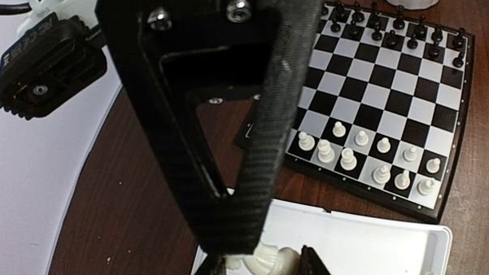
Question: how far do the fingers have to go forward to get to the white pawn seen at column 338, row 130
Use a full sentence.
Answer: The white pawn seen at column 338, row 130 lies ahead of the gripper tips, along the gripper axis, by 22.6 centimeters.

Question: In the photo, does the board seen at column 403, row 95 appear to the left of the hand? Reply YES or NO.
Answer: NO

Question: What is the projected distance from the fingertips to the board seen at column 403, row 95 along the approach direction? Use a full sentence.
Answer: The board seen at column 403, row 95 lies ahead of the gripper tips, along the gripper axis, by 24.0 centimeters.

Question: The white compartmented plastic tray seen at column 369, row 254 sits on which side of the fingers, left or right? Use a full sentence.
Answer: Aligning the TCP with the white compartmented plastic tray seen at column 369, row 254 requires a shift to the right.

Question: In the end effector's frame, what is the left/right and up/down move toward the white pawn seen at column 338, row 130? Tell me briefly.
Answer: Go 9.1 centimeters right and 6.0 centimeters down.

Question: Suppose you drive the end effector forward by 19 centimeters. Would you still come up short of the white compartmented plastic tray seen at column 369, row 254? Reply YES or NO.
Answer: NO

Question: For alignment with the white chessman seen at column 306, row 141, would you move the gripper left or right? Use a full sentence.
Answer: Relative to my fingers, the white chessman seen at column 306, row 141 is on my right.

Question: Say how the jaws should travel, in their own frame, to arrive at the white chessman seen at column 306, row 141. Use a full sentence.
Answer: It's 5.1 centimeters right, 7.1 centimeters down and 21.8 centimeters forward in the gripper's frame.

